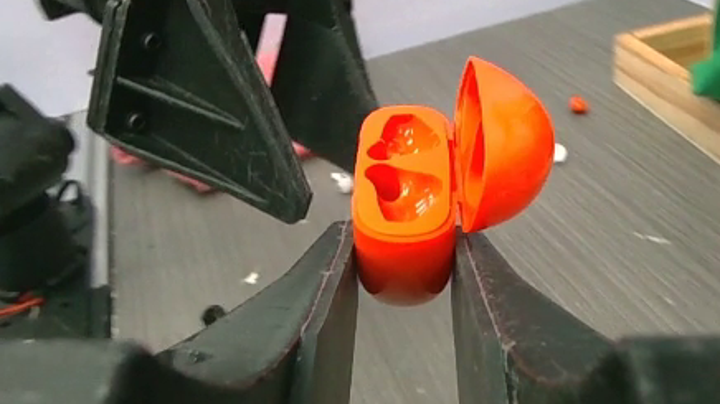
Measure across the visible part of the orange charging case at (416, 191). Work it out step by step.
True size: about 4.7 cm
Edges: (355, 253), (523, 85)
Size in the image = sqrt((523 - 355)^2 + (253 - 85)^2) = 238 px
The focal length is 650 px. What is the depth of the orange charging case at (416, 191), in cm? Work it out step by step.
Distance = focal length * true size / size in the image = 650 * 4.7 / 238 = 12.8 cm
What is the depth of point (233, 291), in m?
0.468
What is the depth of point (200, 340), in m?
0.082
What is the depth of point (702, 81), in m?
0.477
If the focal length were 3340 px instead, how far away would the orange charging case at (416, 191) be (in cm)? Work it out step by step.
Distance = focal length * true size / size in the image = 3340 * 4.7 / 238 = 66.0 cm
